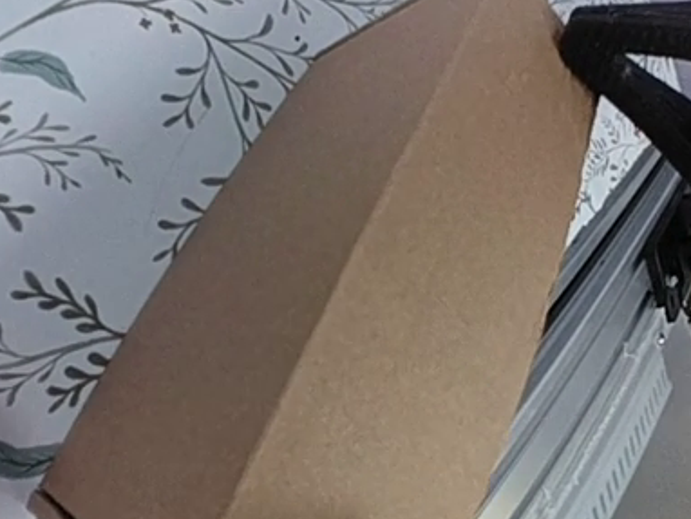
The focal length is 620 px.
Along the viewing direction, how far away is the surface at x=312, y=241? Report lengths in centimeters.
12.2cm
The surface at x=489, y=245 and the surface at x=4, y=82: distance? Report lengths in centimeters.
13.4cm
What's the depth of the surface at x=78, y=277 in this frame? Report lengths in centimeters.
15.8cm
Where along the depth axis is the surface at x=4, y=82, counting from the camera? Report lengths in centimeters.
14.7cm
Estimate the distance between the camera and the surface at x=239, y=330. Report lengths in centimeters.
11.9cm
